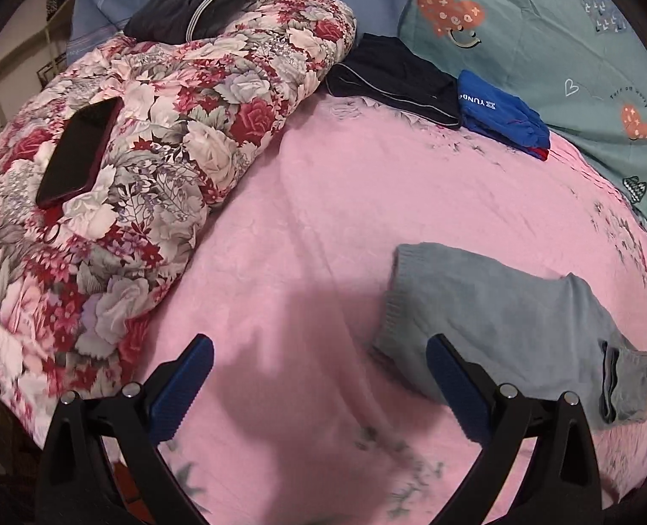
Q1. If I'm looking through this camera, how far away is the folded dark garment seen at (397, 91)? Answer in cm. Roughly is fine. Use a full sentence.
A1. The camera sees the folded dark garment seen at (397, 91) at a depth of 36 cm.

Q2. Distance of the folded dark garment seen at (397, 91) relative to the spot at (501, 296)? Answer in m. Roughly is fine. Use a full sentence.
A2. In the real scene, the spot at (501, 296) and the folded dark garment seen at (397, 91) are separated by 0.36 m, point to point.

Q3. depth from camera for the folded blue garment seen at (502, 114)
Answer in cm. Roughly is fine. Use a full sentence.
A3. The estimated depth of the folded blue garment seen at (502, 114) from the camera is 34 cm.

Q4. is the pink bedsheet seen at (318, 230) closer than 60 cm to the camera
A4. Yes

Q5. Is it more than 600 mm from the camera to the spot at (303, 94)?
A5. No

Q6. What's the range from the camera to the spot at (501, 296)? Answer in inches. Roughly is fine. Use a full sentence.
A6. Relative to the camera, the spot at (501, 296) sits at a depth of 8 in.

